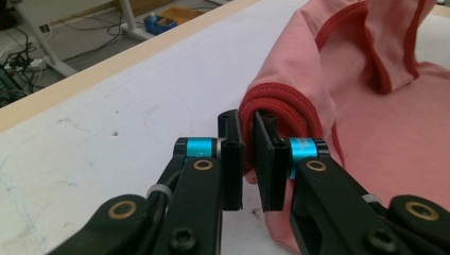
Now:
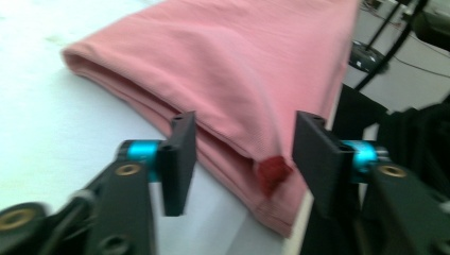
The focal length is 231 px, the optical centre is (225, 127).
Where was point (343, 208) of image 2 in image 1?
on the gripper
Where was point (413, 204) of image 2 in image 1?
on the gripper
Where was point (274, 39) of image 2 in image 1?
out of view
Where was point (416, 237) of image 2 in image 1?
on the gripper
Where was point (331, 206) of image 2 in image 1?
on the gripper
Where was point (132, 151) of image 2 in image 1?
on the gripper
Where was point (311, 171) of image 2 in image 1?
on the gripper
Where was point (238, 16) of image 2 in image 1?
out of view
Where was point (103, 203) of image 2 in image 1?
on the gripper
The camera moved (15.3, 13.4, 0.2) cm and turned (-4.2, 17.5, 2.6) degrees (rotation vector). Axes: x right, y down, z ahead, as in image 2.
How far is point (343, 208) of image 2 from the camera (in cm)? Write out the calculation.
Match in image 1: it moves with the camera, so can't triangulate
Depth by eye ≈ 7.2 cm
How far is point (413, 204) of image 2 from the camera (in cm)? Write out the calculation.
Match in image 1: it moves with the camera, so can't triangulate
Depth by eye ≈ 5.6 cm
